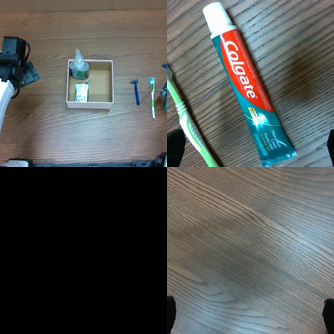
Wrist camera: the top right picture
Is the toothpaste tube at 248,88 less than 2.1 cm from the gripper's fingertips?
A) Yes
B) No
B) No
